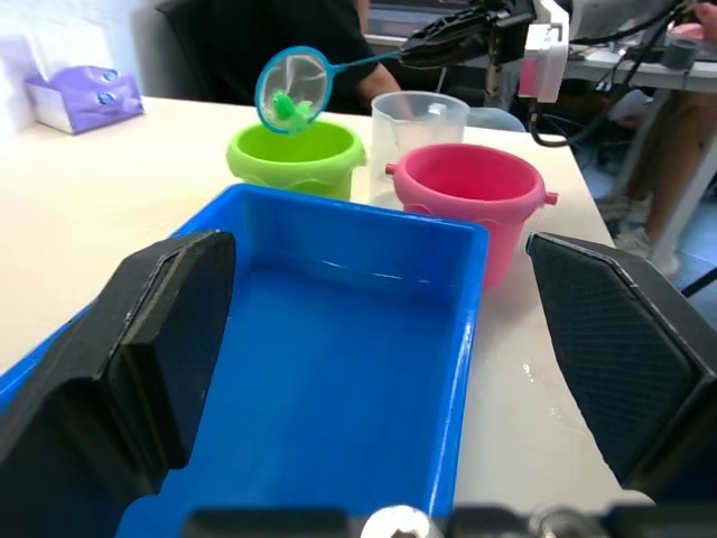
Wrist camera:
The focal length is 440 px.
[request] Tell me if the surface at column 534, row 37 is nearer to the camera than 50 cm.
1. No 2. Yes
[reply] 2. Yes
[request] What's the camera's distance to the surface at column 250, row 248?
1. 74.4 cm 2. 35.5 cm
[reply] 2. 35.5 cm
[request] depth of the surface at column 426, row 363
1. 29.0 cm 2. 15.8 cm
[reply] 1. 29.0 cm
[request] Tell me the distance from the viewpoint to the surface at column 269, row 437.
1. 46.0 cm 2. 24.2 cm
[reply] 2. 24.2 cm
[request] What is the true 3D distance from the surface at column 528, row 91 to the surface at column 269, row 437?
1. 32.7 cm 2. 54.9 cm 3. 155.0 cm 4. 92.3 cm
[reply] 1. 32.7 cm
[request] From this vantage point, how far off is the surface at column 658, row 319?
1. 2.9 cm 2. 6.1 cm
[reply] 2. 6.1 cm
